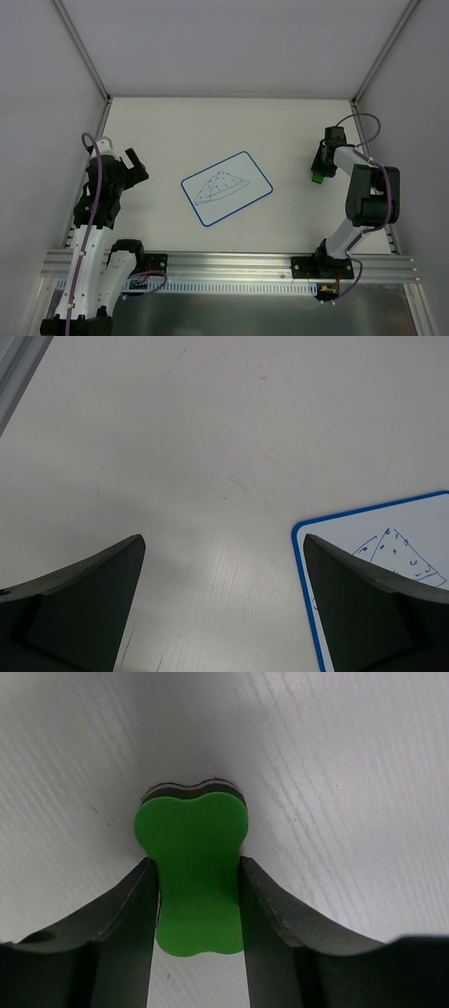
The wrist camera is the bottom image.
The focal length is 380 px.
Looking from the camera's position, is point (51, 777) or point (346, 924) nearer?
point (51, 777)

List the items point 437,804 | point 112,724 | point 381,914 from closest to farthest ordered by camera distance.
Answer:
point 112,724, point 437,804, point 381,914

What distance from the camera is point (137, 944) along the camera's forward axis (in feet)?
0.328

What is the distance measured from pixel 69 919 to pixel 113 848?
0.067m

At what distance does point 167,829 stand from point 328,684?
74 millimetres

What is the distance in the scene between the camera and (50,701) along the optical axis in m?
0.123

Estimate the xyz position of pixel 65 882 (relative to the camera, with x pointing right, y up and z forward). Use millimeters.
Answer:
(-68, -18, 157)

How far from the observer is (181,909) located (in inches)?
5.73

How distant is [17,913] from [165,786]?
9.2 centimetres

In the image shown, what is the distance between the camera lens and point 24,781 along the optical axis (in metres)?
0.136

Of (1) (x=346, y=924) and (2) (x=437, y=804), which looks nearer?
(2) (x=437, y=804)

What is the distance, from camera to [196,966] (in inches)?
7.18

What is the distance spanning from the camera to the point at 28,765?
133mm

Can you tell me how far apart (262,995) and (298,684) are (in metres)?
0.097

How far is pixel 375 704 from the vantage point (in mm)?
130

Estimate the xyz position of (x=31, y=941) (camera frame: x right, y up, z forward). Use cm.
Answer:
(-3.7, -1.9, 6.9)

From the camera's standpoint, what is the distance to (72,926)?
80 mm

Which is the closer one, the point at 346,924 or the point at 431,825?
the point at 431,825

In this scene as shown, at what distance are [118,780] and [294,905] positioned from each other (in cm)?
8.0

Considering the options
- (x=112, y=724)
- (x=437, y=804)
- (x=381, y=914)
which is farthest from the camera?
(x=381, y=914)

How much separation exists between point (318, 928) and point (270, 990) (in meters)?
0.017

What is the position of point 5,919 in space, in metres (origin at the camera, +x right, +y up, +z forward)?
(-0.100, -0.036, 0.165)

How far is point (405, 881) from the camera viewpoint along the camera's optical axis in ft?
0.540
